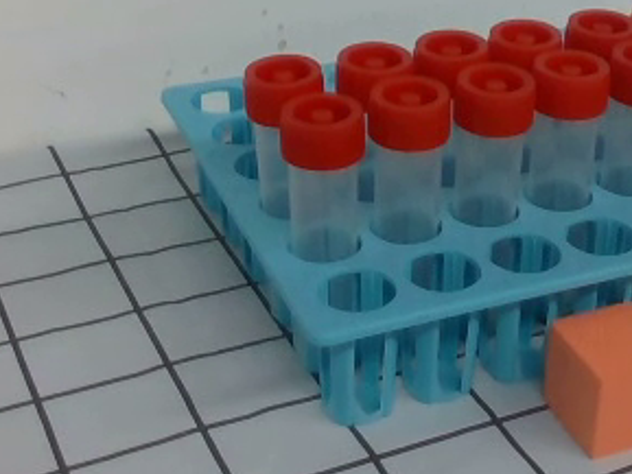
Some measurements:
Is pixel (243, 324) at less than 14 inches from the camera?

No.

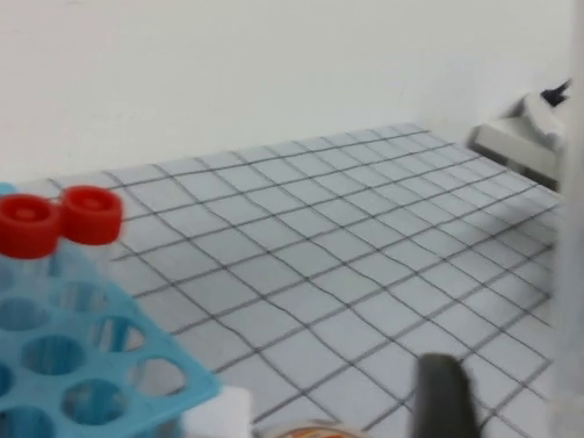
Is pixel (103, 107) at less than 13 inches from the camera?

No.

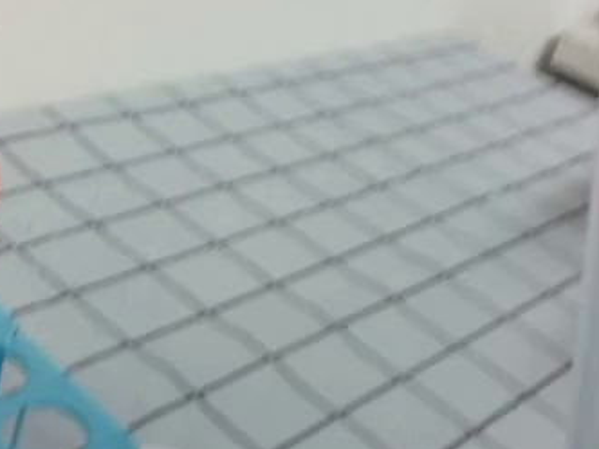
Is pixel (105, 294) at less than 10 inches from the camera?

No.

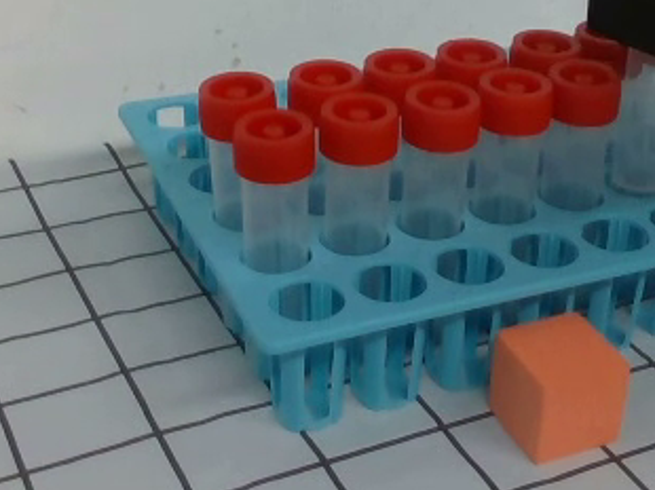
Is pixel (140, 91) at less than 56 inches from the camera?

Yes.

